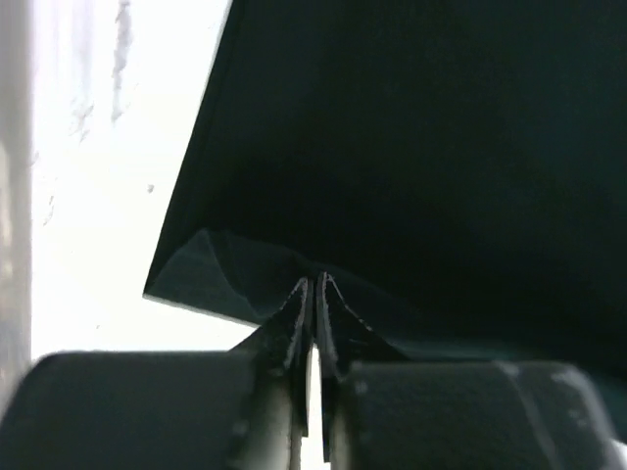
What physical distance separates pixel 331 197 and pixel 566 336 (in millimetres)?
184

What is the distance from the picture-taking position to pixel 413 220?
23.9cm

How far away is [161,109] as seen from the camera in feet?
0.686

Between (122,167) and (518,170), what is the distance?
0.234m

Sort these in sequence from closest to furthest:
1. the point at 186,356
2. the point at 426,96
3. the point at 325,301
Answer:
1. the point at 186,356
2. the point at 325,301
3. the point at 426,96

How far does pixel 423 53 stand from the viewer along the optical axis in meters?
0.209

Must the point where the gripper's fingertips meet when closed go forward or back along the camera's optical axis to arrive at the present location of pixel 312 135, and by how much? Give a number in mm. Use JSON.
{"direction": "forward", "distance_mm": 72}

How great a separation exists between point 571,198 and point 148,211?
0.851 feet

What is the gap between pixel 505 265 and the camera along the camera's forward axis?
0.244 metres

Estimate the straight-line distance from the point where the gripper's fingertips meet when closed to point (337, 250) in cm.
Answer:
9.5

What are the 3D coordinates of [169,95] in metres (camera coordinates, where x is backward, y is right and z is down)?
(-0.207, -0.081, -0.077)

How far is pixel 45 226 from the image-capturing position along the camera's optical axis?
22.8 cm

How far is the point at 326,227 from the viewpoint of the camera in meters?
0.239

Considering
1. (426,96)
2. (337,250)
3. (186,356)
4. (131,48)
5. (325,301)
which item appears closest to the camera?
(186,356)

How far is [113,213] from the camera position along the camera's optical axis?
230 millimetres

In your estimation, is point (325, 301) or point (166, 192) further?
point (166, 192)

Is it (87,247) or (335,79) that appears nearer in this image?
(335,79)

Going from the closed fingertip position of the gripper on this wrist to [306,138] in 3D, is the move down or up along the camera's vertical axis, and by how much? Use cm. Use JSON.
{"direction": "up", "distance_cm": 7.5}

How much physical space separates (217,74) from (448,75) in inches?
5.01

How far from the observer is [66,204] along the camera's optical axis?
8.81 inches

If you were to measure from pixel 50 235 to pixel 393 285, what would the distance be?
21.4 cm

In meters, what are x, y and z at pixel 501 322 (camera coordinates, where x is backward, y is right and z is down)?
(-0.250, 0.120, 0.056)

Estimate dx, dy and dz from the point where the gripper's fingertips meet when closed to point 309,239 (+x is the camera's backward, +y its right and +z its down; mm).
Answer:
(-91, -4, -17)

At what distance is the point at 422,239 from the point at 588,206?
0.342 feet

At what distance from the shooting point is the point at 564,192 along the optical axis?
23.4cm

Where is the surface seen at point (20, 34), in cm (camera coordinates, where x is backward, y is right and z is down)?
(-18.7, -14.7, -9.9)

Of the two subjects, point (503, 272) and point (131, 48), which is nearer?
point (131, 48)
